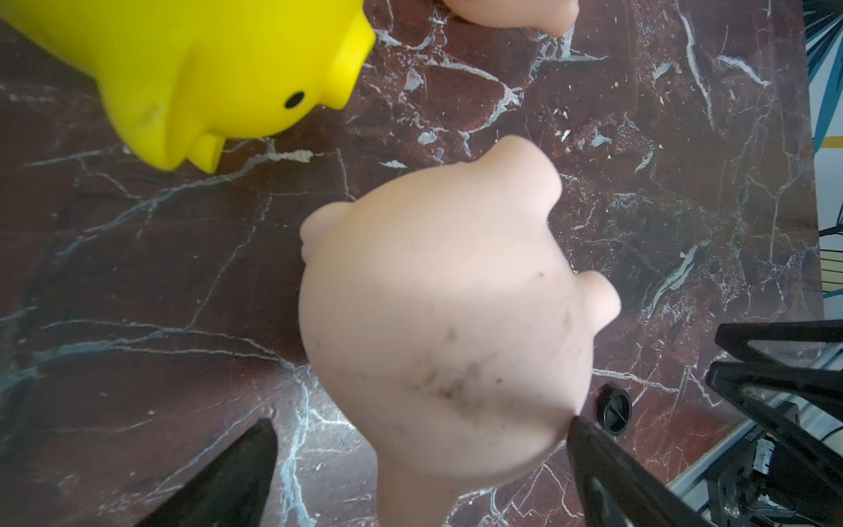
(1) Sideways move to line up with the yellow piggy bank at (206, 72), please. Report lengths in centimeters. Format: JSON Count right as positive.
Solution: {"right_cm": -5.4}
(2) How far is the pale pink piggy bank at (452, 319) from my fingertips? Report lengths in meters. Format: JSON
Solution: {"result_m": 0.039}
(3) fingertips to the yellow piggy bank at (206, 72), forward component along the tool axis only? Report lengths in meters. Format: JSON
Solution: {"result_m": 0.024}
